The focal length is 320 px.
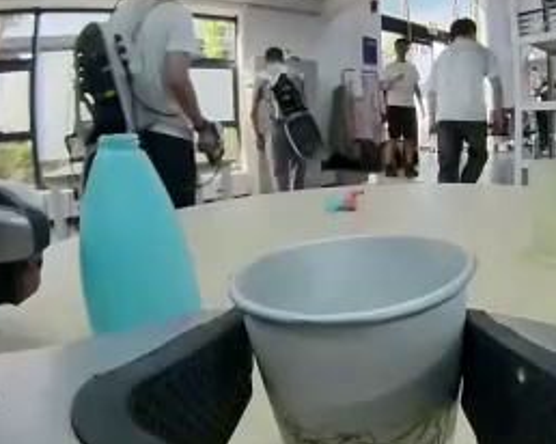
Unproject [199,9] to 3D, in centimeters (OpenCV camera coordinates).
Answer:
(-116.9, -275.5, 382.1)

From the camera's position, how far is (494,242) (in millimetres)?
329

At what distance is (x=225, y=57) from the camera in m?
4.27

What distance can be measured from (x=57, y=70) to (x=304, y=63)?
3.25m

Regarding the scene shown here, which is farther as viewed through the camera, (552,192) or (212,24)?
(212,24)

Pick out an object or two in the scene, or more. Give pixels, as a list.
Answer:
- cup (358, 341)

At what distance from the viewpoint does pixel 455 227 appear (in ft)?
1.32

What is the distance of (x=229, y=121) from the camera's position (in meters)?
4.58

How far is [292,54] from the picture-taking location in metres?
4.32

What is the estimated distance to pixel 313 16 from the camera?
4259 millimetres

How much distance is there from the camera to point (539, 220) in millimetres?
264

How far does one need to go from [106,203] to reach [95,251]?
3.2 centimetres

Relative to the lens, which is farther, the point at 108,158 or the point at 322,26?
the point at 322,26

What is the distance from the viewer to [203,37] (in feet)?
13.36

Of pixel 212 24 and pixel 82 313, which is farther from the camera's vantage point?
pixel 212 24

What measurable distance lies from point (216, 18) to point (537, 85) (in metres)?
4.12

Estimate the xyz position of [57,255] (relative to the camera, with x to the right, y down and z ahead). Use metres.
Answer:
(-0.281, 0.050, 0.400)

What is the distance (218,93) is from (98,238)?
4.63 meters
